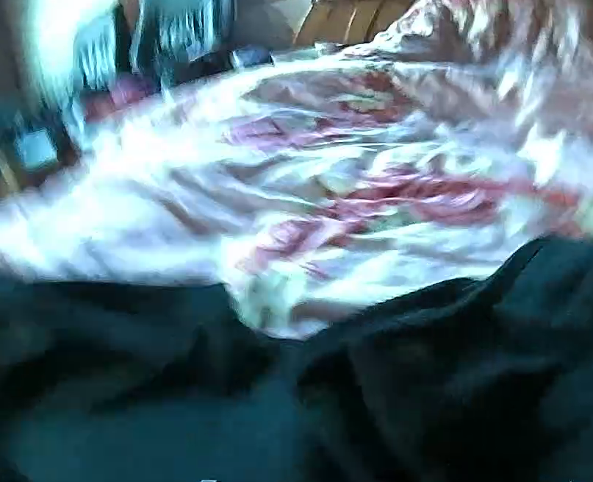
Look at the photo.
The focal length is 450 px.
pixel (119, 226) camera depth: 37.8 centimetres
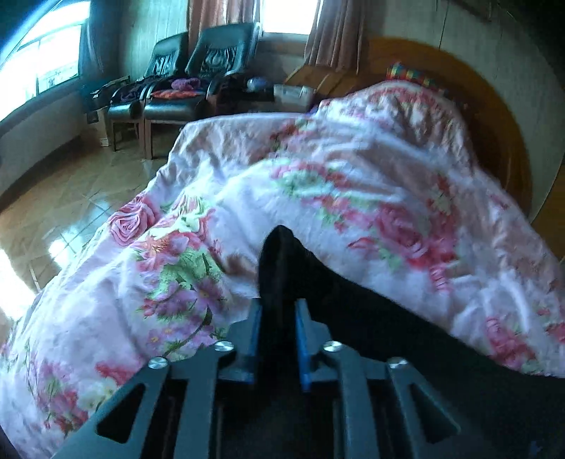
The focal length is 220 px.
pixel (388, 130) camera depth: 49.9 centimetres
